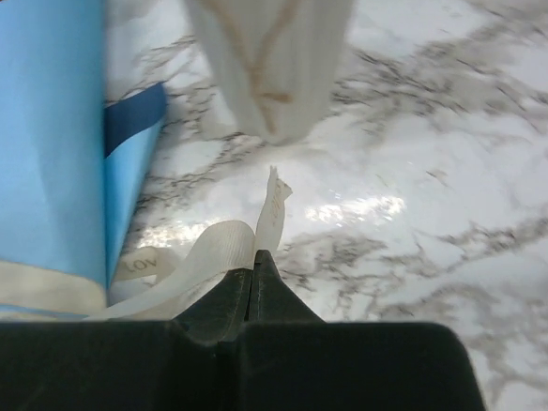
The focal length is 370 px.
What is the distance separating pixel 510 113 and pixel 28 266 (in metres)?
0.359

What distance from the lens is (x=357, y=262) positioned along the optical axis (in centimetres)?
27.4

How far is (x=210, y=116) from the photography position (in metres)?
0.295

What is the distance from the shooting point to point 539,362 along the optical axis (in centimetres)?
25.9

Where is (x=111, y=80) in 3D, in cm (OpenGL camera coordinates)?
(-13.4, 10.3, -30.2)

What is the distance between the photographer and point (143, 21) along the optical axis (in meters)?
0.309

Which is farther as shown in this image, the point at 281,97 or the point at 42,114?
the point at 42,114

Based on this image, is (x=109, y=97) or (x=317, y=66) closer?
(x=317, y=66)

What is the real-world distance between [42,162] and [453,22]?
0.321 m

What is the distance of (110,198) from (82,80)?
0.271 ft

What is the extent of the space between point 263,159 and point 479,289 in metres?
0.187

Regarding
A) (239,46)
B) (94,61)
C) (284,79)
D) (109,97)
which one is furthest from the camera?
(109,97)

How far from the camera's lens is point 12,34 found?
0.219 metres

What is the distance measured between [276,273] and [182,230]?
0.597 ft

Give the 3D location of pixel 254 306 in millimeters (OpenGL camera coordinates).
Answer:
(-5, -25, -89)

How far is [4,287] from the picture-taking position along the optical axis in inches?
8.80

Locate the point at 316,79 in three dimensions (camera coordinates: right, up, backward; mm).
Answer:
(23, 67, -198)

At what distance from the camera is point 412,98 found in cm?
28.9

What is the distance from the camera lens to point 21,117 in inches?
8.75

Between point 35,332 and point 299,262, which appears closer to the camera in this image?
point 35,332

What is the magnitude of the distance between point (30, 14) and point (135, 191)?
125 millimetres

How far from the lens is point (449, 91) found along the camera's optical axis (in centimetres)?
28.9

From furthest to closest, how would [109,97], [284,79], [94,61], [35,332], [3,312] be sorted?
[109,97], [94,61], [3,312], [284,79], [35,332]
